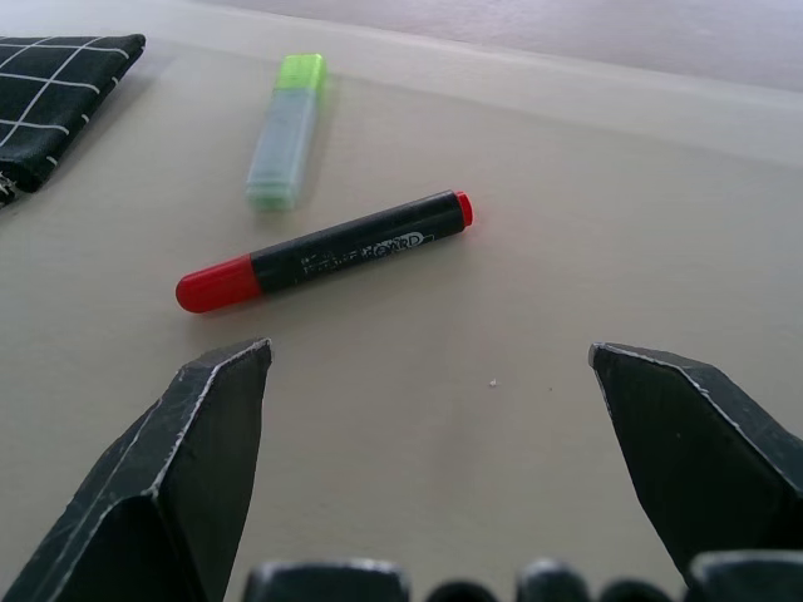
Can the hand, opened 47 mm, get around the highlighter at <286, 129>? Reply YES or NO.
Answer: YES.
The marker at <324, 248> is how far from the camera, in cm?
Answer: Approximately 18.5 cm.
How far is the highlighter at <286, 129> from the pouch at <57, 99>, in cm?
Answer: Approximately 13.4 cm.
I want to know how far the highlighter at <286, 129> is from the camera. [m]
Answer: Approximately 0.225 m.
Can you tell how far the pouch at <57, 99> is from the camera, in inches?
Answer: Approximately 10.1 in.
